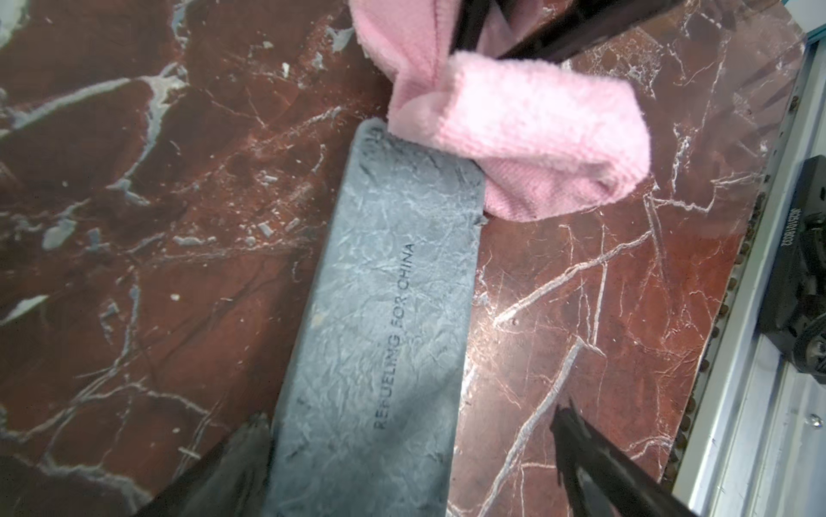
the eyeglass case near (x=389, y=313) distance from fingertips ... 3.5 centimeters.
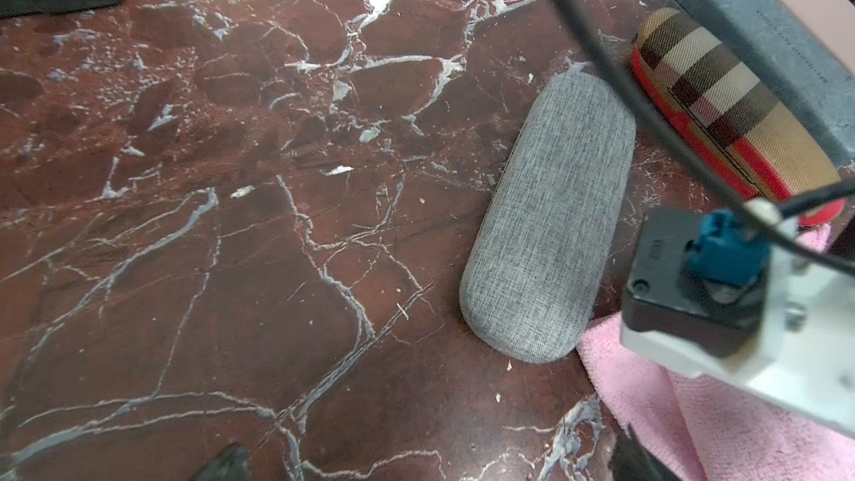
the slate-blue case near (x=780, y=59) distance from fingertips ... 33.5 centimeters.
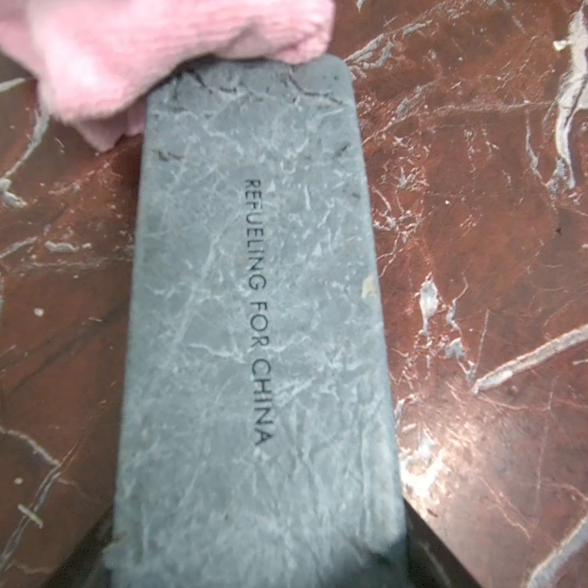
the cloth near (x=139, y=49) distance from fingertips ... 12.6 centimeters.
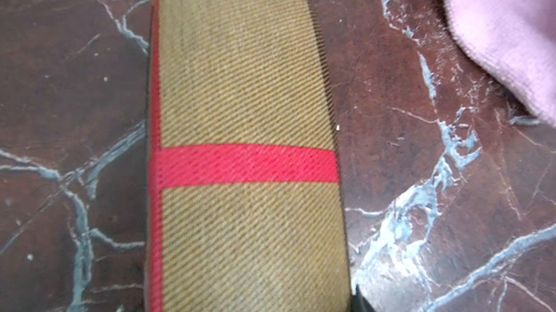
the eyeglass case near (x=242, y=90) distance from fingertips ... 6.4 centimeters.
